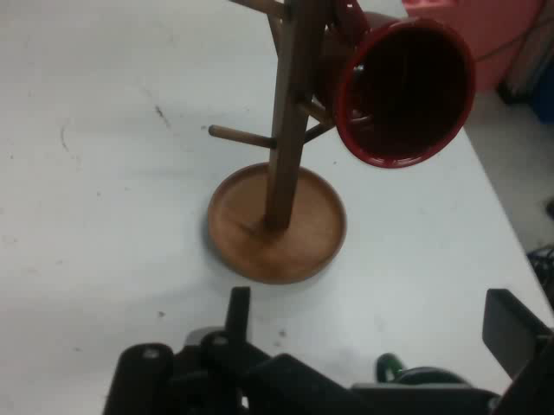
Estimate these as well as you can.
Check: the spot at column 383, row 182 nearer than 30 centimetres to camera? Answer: No.
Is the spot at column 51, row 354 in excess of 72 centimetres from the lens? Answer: No.
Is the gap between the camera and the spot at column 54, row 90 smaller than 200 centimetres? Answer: Yes.
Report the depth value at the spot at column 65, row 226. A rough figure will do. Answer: The depth is 55 centimetres.
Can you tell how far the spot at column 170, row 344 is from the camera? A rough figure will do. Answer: Depth: 49 centimetres.
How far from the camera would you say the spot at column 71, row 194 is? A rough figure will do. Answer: Its depth is about 58 centimetres.
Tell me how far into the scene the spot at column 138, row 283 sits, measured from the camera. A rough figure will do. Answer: 52 centimetres from the camera.
